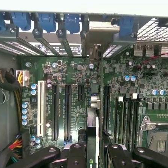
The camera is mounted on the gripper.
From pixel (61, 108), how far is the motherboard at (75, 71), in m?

Roughly 0.063 meters.

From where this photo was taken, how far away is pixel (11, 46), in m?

Roughly 0.165 meters.

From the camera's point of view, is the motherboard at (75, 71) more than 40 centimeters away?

No.

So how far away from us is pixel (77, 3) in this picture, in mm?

Roughly 86 millimeters.

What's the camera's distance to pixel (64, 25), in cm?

Roughly 11.7 centimeters.

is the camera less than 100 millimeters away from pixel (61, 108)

No.

